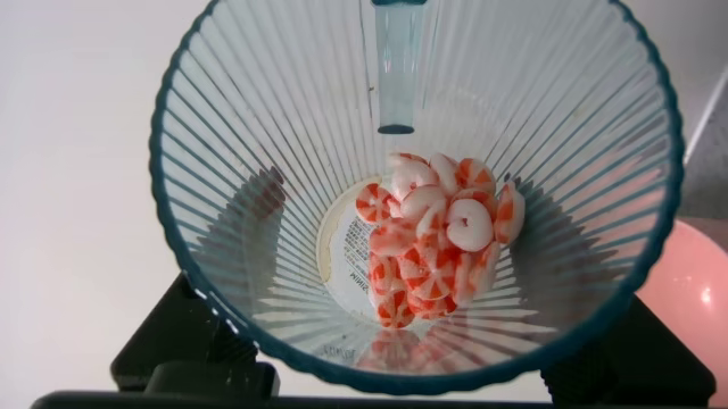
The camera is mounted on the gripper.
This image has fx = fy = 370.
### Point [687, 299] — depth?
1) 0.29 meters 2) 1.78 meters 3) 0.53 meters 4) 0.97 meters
1)

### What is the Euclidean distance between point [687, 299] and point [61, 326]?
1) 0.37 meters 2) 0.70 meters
2)

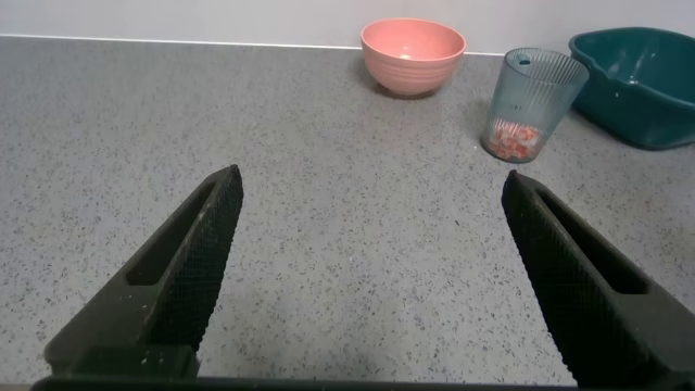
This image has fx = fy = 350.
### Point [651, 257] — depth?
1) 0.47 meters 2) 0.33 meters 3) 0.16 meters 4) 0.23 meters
2)

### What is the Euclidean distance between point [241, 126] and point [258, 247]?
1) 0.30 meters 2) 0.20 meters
2)

